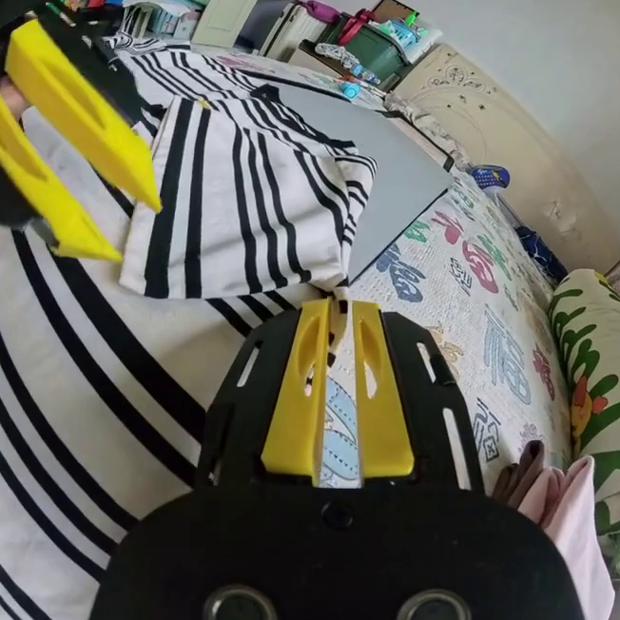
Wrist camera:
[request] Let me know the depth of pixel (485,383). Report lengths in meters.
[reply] Pixel (485,383) sits about 0.253m away.
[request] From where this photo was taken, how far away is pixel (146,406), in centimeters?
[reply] Maybe 10.7cm.
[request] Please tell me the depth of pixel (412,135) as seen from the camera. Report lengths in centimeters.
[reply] Close to 96.5cm.
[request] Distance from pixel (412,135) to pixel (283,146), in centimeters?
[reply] It comes to 101.9cm.
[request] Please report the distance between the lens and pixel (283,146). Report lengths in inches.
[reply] The depth is 10.4in.
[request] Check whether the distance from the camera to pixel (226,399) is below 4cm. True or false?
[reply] false
